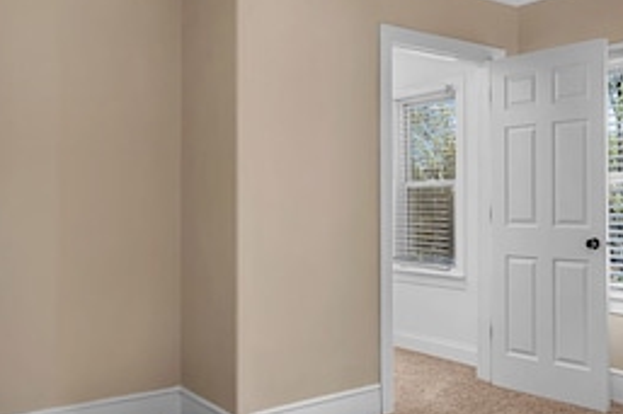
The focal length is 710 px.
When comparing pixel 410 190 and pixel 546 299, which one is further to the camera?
pixel 410 190

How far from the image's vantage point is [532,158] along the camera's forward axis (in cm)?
418

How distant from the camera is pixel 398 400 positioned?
423cm

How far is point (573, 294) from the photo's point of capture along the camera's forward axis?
3.91 metres

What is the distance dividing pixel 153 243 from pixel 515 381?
2.32m

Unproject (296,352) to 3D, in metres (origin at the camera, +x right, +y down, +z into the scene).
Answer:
(-0.05, 0.76, 3.74)

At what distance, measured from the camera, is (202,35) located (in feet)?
12.8

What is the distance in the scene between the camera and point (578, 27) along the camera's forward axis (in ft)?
13.8

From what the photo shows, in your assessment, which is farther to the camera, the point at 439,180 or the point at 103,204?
the point at 439,180

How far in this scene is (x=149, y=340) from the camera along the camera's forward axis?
4069 mm

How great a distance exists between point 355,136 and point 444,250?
5.97ft

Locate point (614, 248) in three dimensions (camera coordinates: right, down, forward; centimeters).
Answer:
(186, 25, 406)

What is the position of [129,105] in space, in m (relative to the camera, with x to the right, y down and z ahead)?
(-0.93, -0.54, 4.01)

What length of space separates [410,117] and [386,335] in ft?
7.63

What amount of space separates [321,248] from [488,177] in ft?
4.51

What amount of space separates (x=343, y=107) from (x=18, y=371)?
6.79 ft

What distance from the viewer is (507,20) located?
4.63m

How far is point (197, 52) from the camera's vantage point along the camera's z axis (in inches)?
156

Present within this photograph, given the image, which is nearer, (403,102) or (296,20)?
(296,20)

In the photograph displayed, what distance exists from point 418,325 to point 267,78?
270cm

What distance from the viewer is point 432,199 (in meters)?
5.55
